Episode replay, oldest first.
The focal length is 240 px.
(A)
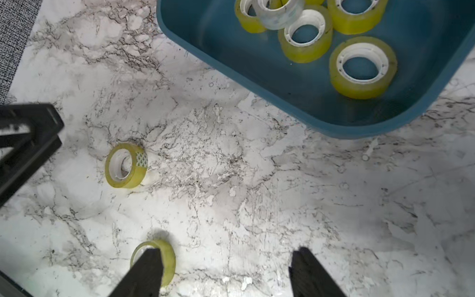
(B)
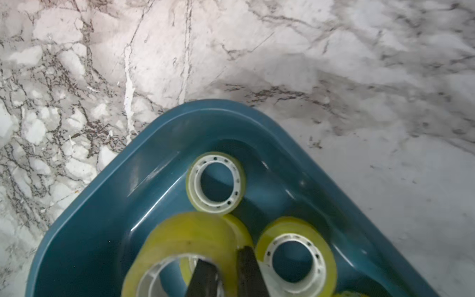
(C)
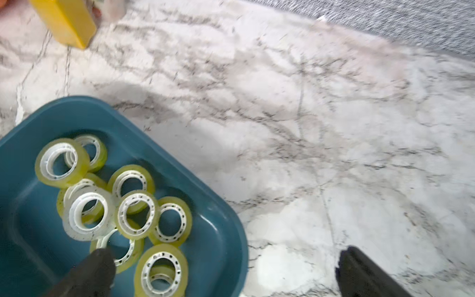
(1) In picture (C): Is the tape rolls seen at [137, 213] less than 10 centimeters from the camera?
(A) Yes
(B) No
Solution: B
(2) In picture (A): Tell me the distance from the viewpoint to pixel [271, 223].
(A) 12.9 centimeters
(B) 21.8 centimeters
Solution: B
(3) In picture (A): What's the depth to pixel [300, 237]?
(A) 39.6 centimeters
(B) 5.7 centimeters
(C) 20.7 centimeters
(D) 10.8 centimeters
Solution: C
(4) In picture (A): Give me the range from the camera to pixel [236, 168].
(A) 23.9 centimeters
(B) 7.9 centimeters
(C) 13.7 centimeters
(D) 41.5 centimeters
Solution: A
